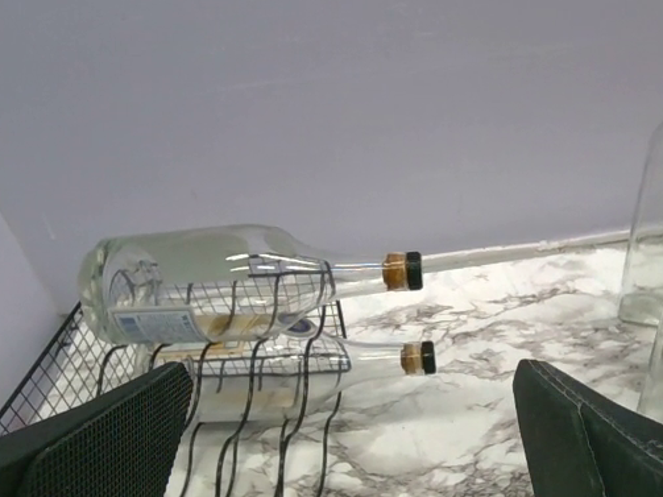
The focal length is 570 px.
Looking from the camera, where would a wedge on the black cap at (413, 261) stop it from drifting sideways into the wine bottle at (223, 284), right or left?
left
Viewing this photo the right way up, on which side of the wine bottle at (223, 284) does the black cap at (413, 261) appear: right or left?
right
